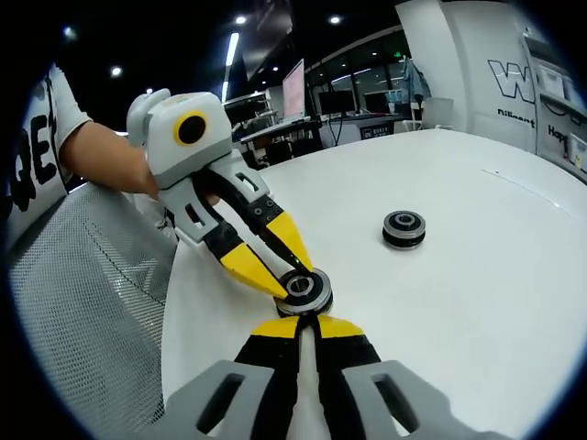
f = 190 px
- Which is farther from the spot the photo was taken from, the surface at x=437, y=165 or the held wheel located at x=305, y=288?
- The surface at x=437, y=165.
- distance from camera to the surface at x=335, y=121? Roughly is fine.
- 204 centimetres.
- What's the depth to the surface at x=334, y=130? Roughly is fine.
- 210 centimetres.
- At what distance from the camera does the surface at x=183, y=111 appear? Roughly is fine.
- 9 centimetres.
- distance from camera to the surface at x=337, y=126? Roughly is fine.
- 203 centimetres.
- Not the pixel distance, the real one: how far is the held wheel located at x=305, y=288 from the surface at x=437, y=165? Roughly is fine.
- 37 centimetres.
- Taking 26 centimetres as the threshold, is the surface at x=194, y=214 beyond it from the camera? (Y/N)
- N.
